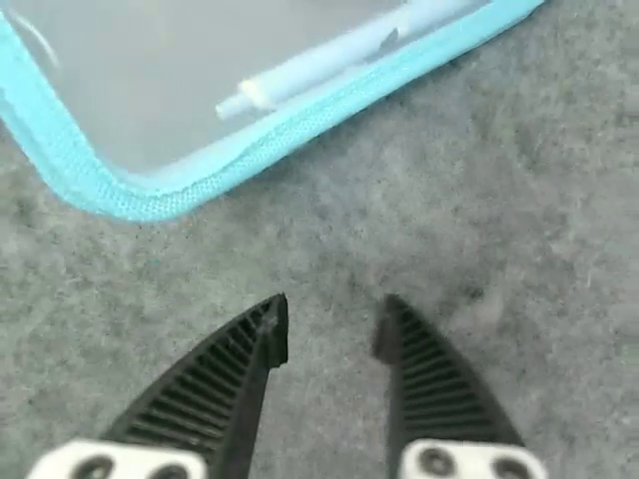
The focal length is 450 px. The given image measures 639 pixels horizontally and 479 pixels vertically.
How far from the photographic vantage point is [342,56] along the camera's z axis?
0.616 feet

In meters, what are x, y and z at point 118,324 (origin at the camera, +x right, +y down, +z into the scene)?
(-0.082, 0.033, 0.175)

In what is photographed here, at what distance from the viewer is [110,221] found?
0.175 metres

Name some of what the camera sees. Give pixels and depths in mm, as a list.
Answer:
- white pen (329, 55): 187 mm

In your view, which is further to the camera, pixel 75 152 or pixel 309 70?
pixel 309 70

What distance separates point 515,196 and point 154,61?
0.161 meters

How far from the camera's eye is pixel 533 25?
203mm

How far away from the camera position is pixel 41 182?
17.1 centimetres

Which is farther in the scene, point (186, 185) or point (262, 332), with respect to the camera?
point (186, 185)

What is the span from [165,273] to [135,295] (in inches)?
0.55

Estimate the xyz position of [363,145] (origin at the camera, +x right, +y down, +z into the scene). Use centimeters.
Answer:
(1.5, -4.0, 19.0)

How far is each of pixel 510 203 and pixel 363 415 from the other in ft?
0.369

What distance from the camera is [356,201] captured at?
0.623 ft

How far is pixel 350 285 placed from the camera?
7.45 inches

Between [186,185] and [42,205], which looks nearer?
[186,185]

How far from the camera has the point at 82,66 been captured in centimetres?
17.2

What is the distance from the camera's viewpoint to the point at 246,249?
183mm

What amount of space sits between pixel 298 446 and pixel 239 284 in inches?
2.79
